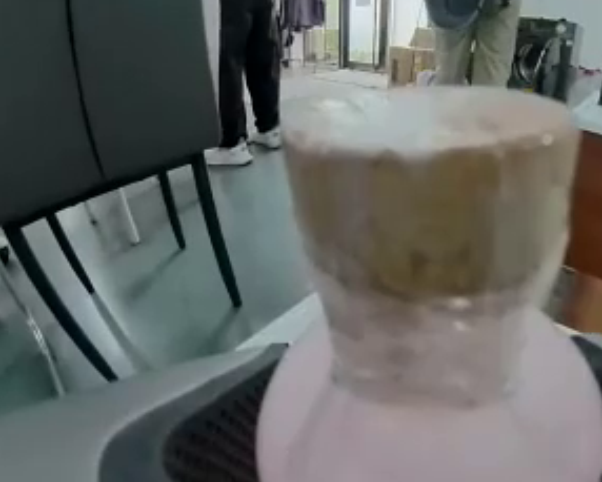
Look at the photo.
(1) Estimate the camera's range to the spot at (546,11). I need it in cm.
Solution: I'd say 181.6 centimetres.
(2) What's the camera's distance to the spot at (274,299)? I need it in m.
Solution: About 0.888 metres from the camera.
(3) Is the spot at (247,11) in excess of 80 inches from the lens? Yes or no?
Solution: No
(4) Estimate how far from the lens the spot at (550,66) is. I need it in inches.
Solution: Maybe 57.3 inches.
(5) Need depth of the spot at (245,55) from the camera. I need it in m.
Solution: It's about 1.427 metres away.
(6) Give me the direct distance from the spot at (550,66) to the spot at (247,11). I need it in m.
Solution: roughly 1.925 metres
